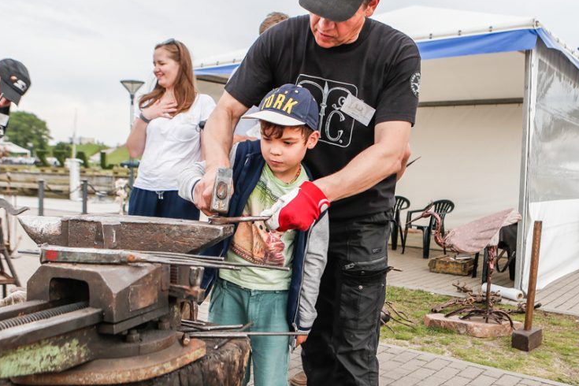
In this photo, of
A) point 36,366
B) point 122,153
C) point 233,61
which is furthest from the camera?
point 122,153

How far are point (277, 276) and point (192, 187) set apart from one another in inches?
20.4

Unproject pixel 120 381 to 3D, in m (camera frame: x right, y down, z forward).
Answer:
(-0.34, 0.38, 1.16)

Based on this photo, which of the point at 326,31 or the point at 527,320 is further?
the point at 527,320

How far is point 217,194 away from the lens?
1.59 m

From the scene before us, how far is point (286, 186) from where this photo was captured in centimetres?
214

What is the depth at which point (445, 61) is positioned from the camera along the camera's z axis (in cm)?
739

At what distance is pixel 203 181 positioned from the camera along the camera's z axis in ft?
5.65

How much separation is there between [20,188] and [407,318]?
19.3 m

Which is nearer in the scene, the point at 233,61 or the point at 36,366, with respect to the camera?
the point at 36,366

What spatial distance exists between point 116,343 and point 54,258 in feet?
0.75

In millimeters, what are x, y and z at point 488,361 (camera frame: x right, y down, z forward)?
(1443, 1219, 4266)

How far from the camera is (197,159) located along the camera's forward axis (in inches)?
134

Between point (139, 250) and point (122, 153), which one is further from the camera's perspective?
point (122, 153)

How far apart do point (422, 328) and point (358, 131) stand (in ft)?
11.1

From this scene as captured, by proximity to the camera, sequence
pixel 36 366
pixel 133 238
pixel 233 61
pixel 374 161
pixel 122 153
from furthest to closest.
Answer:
pixel 122 153, pixel 233 61, pixel 374 161, pixel 133 238, pixel 36 366

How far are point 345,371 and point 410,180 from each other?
28.5 ft

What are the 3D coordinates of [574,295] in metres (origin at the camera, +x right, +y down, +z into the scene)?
(3.33, 1.19, 6.92)

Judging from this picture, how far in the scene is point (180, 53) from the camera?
3475mm

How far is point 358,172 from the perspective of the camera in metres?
1.85

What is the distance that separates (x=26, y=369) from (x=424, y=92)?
361 inches

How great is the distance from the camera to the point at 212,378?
4.47 feet

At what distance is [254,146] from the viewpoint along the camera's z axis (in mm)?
2176
